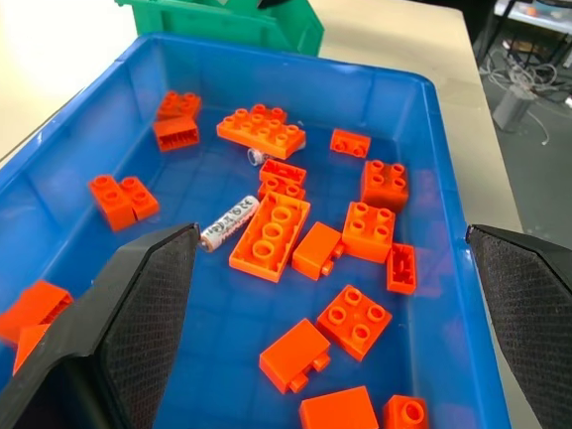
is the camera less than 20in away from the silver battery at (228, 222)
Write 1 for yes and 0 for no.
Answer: 1
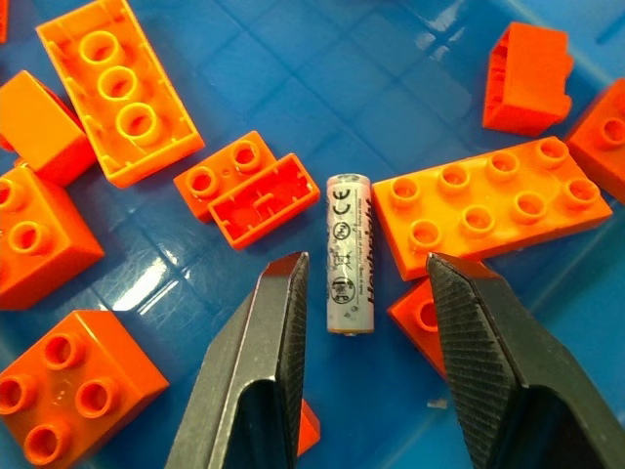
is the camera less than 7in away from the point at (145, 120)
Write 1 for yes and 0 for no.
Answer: 1
